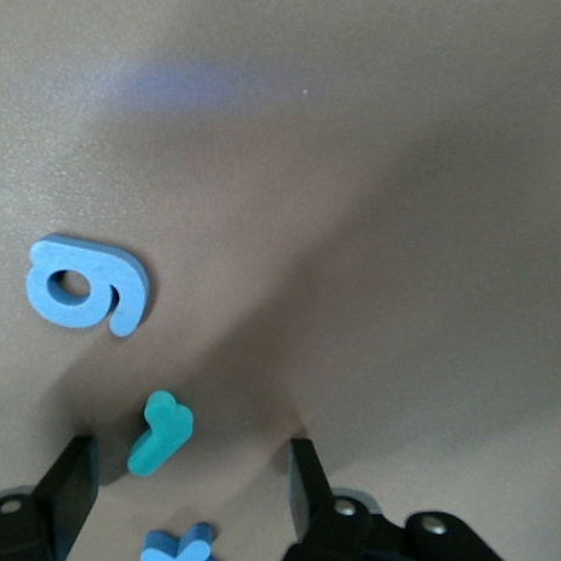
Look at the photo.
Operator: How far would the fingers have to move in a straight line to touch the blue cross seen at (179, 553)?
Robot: around 1.2 in
